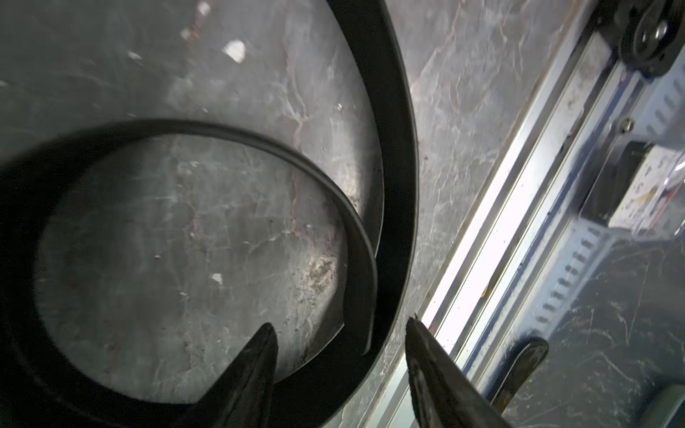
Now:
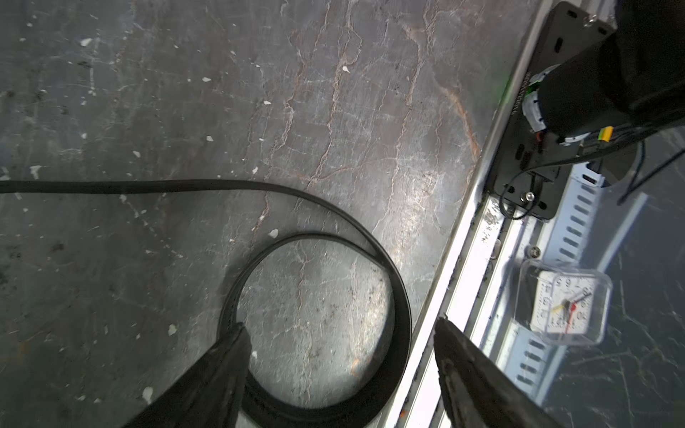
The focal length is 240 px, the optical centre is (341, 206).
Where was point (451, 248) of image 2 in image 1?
[527, 114]
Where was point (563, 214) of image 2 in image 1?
[668, 76]
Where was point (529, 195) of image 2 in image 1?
[658, 29]
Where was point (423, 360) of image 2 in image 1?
[464, 269]
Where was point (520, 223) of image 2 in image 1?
[617, 82]
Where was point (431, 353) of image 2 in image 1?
[475, 260]
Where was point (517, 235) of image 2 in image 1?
[608, 101]
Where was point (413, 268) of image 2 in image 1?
[473, 141]
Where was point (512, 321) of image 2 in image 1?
[572, 218]
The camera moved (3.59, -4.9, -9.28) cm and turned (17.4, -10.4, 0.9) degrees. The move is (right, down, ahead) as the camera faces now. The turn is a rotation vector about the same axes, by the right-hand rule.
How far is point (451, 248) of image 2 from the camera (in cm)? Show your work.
Match in image 1: (527, 114)
Lens distortion: small
Corrected for the turn = (527, 114) rotated by (-17.4, 10.4, -0.9) degrees = (589, 179)
Shift in x = 589 - 451 = 138 px
Pixels from centre = 589 - 341 = 248 px
Depth = (focal length * move right - pixels from centre * move ahead) / shift = (240 * 3.59 - 248 * (-9.28)) / 138 = (861.6 - (-2301.44)) / 138 = 3163.04 / 138 = 22.9 cm
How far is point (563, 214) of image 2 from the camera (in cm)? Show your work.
Match in image 1: (668, 76)
Lens distortion: small, but non-square pixels can throw off triangulation
Estimated depth ~ 23.3 cm
